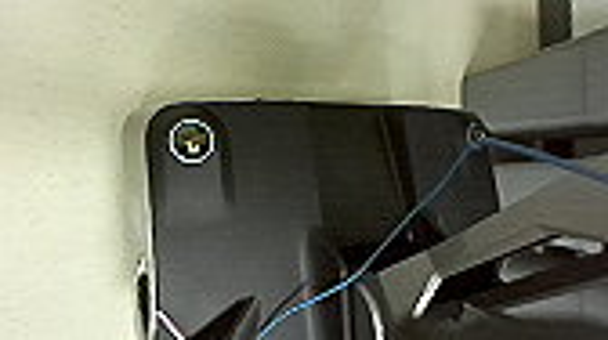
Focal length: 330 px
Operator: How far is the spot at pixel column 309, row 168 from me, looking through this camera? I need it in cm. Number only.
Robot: 46.8
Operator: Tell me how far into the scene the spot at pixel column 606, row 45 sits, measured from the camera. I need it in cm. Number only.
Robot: 75.0
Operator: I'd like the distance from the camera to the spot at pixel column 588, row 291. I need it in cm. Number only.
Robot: 22.3
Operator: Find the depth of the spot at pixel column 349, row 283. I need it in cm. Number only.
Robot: 41.4
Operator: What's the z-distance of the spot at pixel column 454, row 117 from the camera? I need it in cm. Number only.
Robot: 63.1
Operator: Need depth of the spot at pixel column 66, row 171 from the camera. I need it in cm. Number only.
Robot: 58.1
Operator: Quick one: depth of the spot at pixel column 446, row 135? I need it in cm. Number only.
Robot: 61.8
